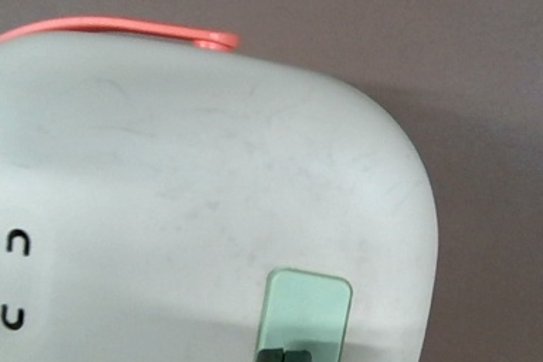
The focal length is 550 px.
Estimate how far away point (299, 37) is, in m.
0.33
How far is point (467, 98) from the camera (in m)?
0.33
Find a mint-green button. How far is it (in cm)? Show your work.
Location: (306, 305)
Edge pixels: (260, 329), (341, 342)
Apparent size = sqrt((341 - 260)**2 + (342 - 329)**2) = 82 px
True size ~ 2.5 cm
Distance from the camera = focal length * true size / apparent size = 550 * 2.5 / 82 = 16.8 cm
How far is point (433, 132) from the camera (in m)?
0.33
